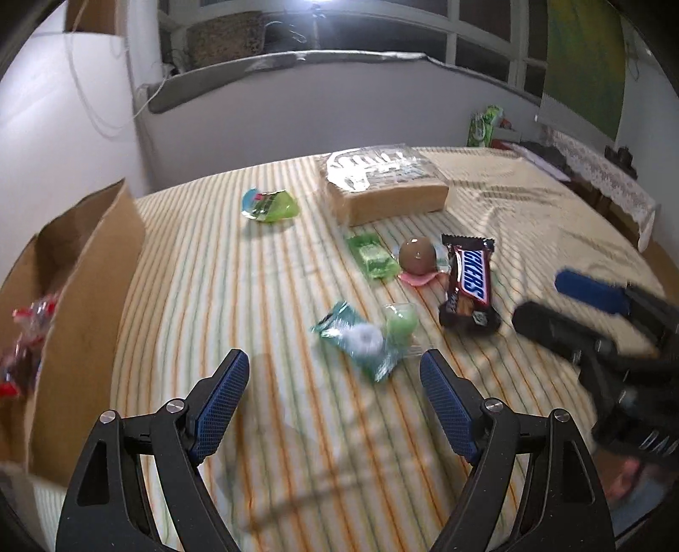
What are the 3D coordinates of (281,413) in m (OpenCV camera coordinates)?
(-0.024, 0.059, 0.106)

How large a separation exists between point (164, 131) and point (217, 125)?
15.7cm

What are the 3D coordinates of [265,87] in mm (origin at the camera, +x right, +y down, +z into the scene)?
(-182, -509, 523)

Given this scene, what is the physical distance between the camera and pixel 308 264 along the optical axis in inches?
6.90

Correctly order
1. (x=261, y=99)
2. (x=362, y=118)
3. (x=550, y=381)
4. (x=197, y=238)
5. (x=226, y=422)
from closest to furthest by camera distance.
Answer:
(x=226, y=422) → (x=550, y=381) → (x=197, y=238) → (x=261, y=99) → (x=362, y=118)

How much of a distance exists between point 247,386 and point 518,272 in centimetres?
19.6

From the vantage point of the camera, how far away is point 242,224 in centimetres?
21.3

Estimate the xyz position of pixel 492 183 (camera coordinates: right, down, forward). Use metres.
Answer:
(0.205, -0.129, 0.277)

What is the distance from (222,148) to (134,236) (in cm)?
56.0

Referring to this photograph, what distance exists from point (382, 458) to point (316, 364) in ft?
0.18

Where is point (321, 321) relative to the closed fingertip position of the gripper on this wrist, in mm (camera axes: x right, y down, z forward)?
(-7, -14, 11)

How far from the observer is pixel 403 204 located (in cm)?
20.7

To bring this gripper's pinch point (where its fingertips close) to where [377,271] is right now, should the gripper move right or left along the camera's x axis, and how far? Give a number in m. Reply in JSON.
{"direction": "right", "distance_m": 0.028}

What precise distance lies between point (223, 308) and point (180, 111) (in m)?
0.67

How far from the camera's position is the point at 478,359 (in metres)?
0.12

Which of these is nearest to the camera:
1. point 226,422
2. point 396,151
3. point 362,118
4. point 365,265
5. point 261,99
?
point 226,422

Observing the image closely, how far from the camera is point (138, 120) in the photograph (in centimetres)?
44.3

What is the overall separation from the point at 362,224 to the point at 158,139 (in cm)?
68.5

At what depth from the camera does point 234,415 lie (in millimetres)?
104

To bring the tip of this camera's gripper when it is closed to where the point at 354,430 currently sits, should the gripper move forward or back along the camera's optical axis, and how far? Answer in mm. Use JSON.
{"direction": "back", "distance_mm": 30}

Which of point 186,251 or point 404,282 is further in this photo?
point 186,251

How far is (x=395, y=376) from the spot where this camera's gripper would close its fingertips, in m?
0.03

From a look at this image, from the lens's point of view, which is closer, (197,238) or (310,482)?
(310,482)

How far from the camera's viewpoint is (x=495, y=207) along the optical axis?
235 millimetres

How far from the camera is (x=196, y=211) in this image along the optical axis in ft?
0.77

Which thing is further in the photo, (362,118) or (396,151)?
(362,118)

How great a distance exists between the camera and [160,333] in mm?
133
